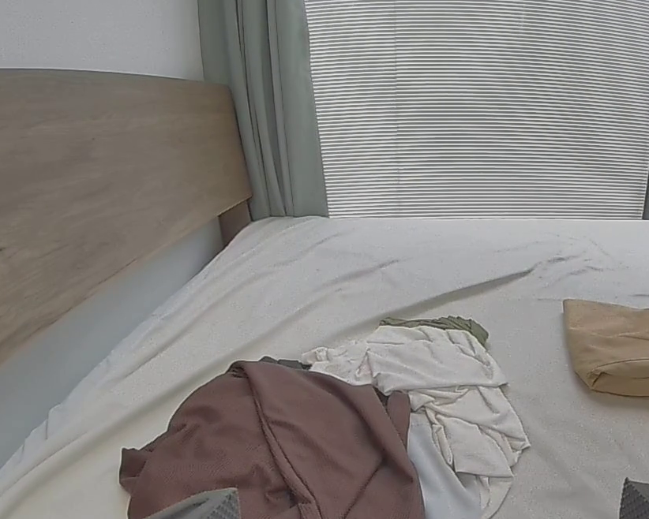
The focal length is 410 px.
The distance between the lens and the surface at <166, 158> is 98.6 centimetres.
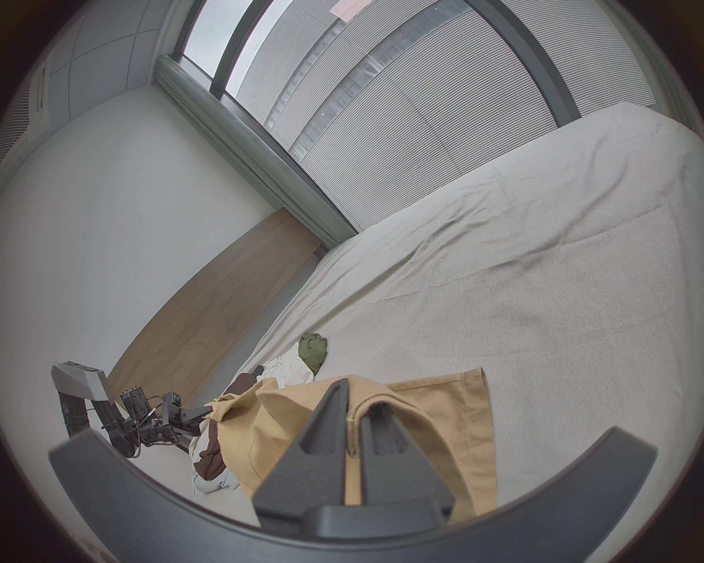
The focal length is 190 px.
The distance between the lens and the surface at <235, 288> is 92.3 centimetres.
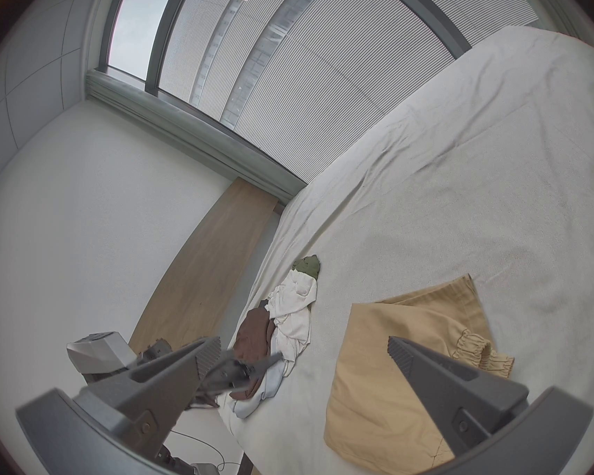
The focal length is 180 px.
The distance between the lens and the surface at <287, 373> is 38.5 centimetres.
